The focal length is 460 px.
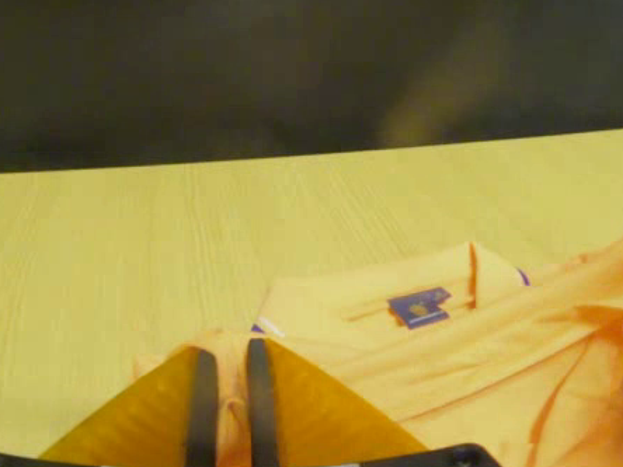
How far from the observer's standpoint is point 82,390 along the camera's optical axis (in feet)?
0.672

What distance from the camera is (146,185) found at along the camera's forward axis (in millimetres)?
359

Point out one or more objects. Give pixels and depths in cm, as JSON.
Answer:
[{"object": "orange shirt", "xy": [522, 366], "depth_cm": 22.9}, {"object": "wooden table", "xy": [6, 295], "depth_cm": 24.3}]

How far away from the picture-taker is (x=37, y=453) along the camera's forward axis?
16.7cm

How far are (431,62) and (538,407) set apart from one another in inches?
14.12

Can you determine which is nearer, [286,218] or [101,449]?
[101,449]

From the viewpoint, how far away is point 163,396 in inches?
4.31

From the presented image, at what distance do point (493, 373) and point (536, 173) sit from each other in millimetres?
289

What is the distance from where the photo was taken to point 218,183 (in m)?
0.373

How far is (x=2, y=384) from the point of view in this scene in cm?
19.3

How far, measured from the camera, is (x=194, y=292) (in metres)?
0.276

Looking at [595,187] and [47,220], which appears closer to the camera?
[47,220]

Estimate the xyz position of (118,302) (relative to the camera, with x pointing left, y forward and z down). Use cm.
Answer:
(11.7, 26.0, 5.3)

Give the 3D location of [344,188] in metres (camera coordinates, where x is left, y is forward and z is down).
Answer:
(-0.029, 0.382, -0.043)

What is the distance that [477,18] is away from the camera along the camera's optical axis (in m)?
0.385

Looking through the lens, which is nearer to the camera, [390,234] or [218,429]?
[218,429]

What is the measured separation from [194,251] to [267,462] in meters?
0.236

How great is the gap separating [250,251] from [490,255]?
17.0cm
